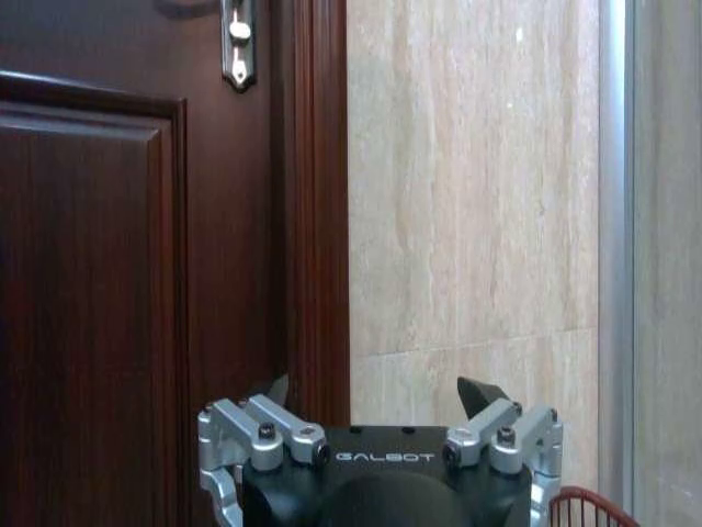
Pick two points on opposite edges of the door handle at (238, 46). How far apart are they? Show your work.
True span ≈ 4.5 cm
Opposite edges: (222, 46), (255, 46)
Apparent span = 255 − 222 = 33 px
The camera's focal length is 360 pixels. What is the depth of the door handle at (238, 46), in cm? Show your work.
Distance = focal length × true span ÷ apparent span = 360 × 4.5 ÷ 33 = 49.1 cm
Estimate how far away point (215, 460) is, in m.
0.161
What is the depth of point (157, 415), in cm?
48.8
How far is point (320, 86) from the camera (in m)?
0.450
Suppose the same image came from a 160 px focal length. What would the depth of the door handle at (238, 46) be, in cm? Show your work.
Distance = focal length × true span ÷ apparent span = 160 × 4.5 ÷ 33 = 21.8 cm
